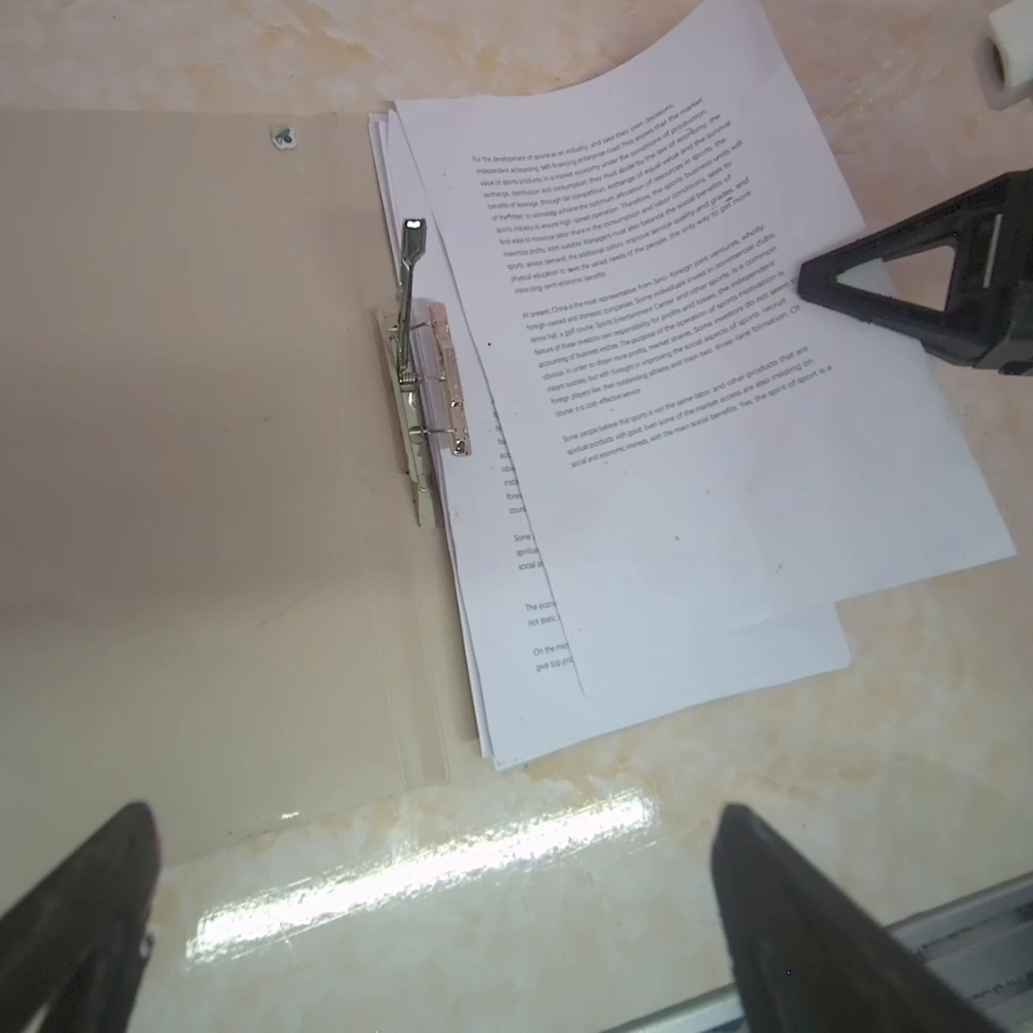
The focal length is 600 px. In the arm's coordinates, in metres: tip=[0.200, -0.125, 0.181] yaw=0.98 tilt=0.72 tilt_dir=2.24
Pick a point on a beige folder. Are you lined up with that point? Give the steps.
Beige folder: at (79, 577)
Spot straight below the gripper: (320, 712)
Error right in the image ≈ -0.098 m
Error up in the image ≈ 0.052 m
Image right, in the arm's axes = (cos(yaw), sin(yaw)) = (cos(0.98), sin(0.98)) = (0.557, 0.830)
Image up, in the arm's axes = (-sin(yaw), cos(yaw)) = (-0.830, 0.557)
Move = error right × image right + error up × image up = -0.098 × (0.557, 0.830) + 0.052 × (-0.830, 0.557) = (-0.098, -0.052) m
New position = tip + move = (0.200, -0.125) + (-0.098, -0.052) = (0.102, -0.177) m
Length of the move = √((-0.098)² + (-0.052)²) = 0.111 m
Lined up (within 0.02 m)? 0.111 ≥ 0.02, so no
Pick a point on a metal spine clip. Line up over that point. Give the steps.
Metal spine clip: at (419, 365)
Spot straight below the gripper: (320, 712)
Error right in the image ≈ 0.040 m
Error up in the image ≈ 0.146 m
Image right, in the arm's axes = (cos(yaw), sin(yaw)) = (cos(0.98), sin(0.98)) = (0.557, 0.830)
Image up, in the arm's axes = (-sin(yaw), cos(yaw)) = (-0.830, 0.557)
Move = error right × image right + error up × image up = 0.040 × (0.557, 0.830) + 0.146 × (-0.830, 0.557) = (-0.099, 0.115) m
New position = tip + move = (0.200, -0.125) + (-0.099, 0.115) = (0.101, -0.010) m
Length of the move = √((-0.099)² + 0.115²) = 0.152 m
Already lined up (within 0.02 m)? 0.152 ≥ 0.02, so no
